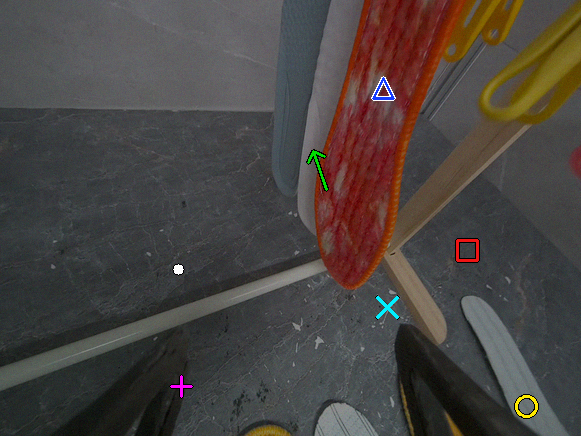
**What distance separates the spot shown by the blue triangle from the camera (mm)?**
138 mm.

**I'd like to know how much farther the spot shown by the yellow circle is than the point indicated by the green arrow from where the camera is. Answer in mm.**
49 mm.

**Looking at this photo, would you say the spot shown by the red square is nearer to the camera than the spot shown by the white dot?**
No.

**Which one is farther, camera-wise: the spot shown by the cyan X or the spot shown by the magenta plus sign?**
The spot shown by the cyan X.

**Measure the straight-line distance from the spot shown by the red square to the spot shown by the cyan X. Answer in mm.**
189 mm.

